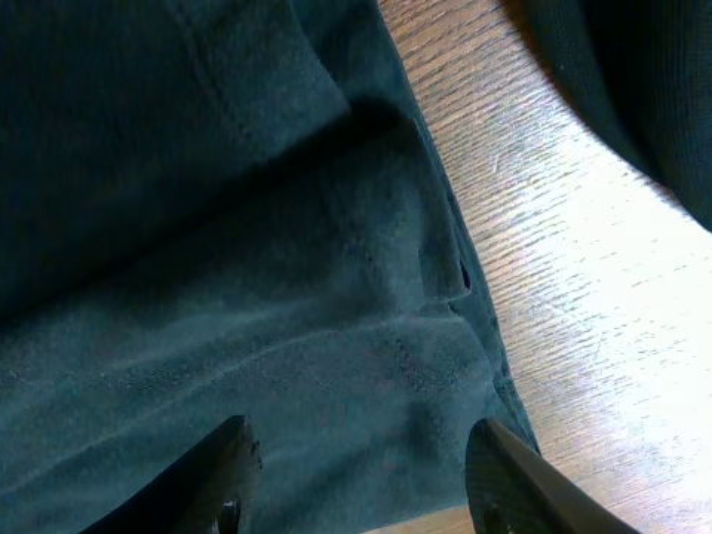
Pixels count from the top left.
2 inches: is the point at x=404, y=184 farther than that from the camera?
yes
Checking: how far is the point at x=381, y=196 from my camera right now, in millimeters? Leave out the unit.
110
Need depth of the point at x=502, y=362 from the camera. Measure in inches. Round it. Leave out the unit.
6
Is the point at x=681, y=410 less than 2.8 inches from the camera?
no
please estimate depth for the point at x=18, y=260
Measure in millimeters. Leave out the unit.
120
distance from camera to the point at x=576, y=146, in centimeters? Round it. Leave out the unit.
12
